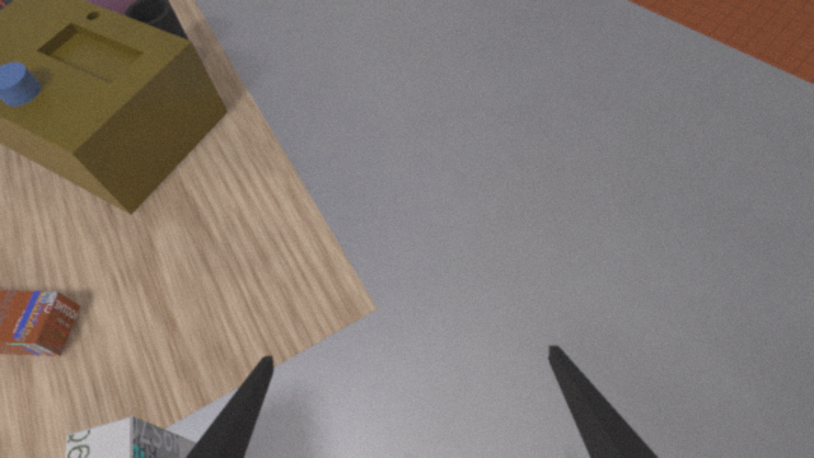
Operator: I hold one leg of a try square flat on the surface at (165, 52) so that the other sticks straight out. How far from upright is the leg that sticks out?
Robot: 1 degree
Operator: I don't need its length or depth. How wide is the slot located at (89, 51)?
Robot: 3.2 cm
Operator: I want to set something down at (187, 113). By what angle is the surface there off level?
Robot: 90 degrees
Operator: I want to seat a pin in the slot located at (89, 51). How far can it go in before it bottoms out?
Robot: 0.9 cm
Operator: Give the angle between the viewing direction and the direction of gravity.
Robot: 31 degrees
